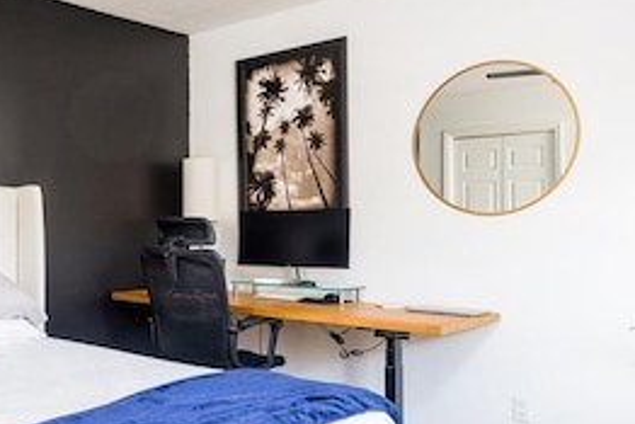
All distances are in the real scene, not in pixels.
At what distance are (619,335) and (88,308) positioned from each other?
8.37 feet

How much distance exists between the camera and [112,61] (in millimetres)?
4083

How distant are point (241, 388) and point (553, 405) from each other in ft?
6.22

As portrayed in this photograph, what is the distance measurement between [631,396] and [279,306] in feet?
4.84

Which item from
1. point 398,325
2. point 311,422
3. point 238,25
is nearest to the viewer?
point 311,422

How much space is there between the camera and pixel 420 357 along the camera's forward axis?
3816 mm

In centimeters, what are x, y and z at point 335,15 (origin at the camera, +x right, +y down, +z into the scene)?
(6, -108, 407)

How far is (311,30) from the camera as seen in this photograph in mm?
4157

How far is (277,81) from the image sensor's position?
168 inches

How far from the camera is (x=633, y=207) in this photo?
3360mm

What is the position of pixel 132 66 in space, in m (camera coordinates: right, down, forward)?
(-1.14, -0.89, 4.22)

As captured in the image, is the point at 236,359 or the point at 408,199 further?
the point at 408,199

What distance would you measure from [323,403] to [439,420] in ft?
6.26

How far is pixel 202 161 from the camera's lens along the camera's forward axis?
4.21 meters

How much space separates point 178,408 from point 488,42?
250 cm

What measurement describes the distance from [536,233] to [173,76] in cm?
233

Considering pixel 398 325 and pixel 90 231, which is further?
pixel 90 231

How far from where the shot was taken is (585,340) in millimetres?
3434

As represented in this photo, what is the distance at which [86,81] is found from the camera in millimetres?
3905

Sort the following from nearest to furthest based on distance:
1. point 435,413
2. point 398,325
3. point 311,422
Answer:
1. point 311,422
2. point 398,325
3. point 435,413

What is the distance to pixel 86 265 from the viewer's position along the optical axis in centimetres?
389

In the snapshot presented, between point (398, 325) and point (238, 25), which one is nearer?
point (398, 325)

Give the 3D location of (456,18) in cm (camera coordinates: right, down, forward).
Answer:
(62, -93, 373)
